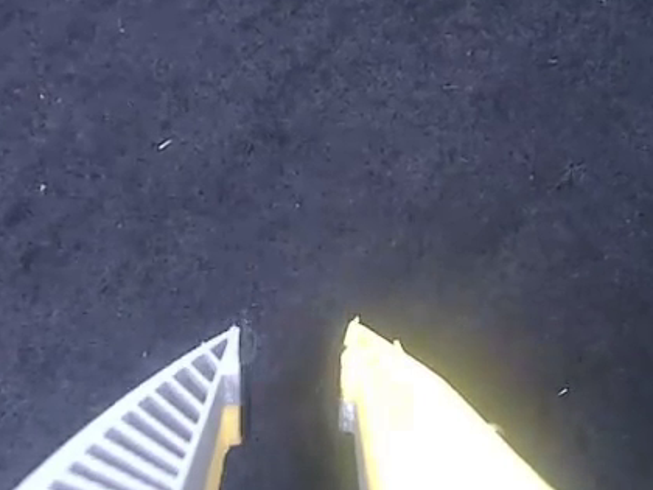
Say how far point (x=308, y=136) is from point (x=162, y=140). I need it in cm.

3 cm.

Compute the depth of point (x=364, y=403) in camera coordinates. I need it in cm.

11 cm.

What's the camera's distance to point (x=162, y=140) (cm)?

15 cm.

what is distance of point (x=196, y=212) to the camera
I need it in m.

0.15 m.

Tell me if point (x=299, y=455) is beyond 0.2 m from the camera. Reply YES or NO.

NO.

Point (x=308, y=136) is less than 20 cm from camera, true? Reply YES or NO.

YES.

